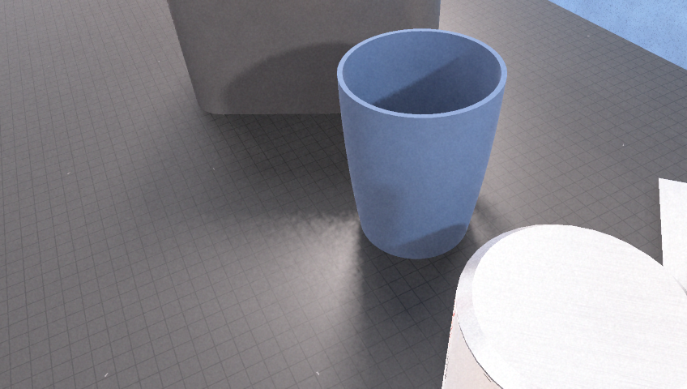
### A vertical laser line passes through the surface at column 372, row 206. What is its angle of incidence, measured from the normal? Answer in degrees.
85

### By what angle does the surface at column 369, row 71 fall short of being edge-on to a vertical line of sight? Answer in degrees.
2

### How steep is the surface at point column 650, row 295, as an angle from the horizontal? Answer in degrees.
0

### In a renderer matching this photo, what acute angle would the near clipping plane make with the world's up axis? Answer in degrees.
44

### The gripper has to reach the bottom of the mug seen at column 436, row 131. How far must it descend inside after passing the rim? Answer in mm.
103

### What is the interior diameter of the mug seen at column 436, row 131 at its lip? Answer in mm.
78

